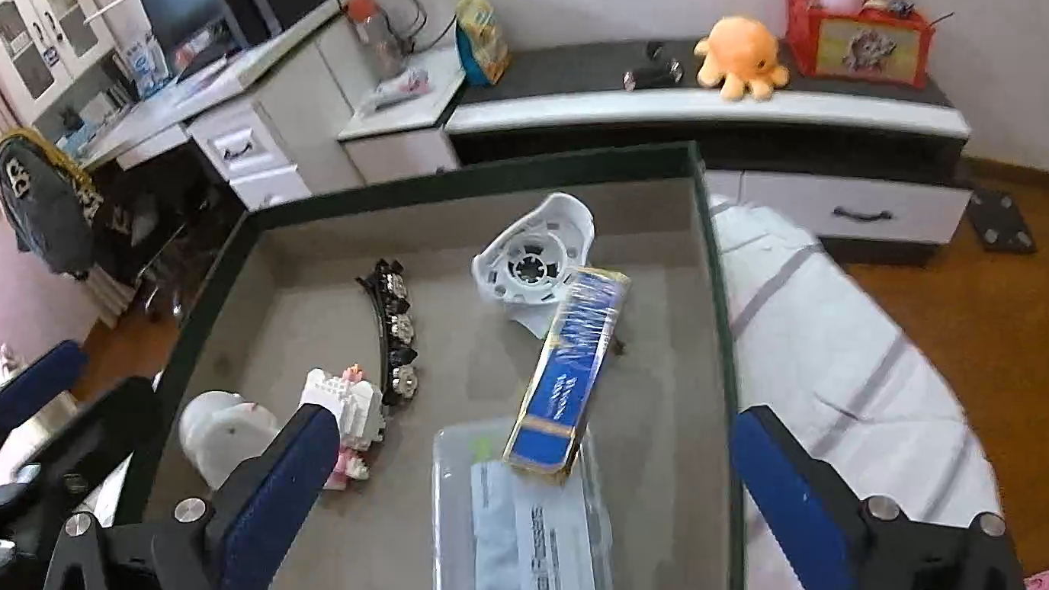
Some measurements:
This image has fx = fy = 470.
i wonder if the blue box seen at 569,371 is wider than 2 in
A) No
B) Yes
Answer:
A
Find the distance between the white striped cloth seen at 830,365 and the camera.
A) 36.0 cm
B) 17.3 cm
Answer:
B
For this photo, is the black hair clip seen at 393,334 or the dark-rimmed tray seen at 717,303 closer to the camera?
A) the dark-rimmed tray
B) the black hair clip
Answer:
A
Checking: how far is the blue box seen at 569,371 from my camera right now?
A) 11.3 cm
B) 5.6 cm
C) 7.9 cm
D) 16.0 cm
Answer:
D
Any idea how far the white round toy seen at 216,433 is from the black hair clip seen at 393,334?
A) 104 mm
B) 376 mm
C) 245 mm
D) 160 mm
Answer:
A
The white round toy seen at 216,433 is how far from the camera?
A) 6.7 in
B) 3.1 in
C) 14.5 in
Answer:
A
